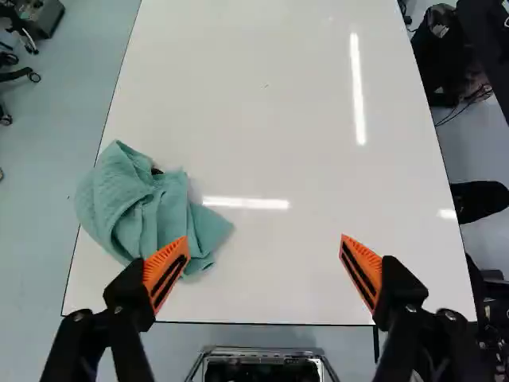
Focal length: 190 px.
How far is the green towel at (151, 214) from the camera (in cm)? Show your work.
Physical span: about 14.2 cm
Edge pixels: (120, 260), (183, 171)
Apparent span = sqrt((183 - 120)^2 + (260 - 171)^2) = 109 px
Distance from the camera = focal length * physical span / apparent span = 190 * 14.2 / 109 = 24.8 cm
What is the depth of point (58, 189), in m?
1.132
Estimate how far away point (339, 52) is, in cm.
38.2
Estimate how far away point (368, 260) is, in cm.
13.8
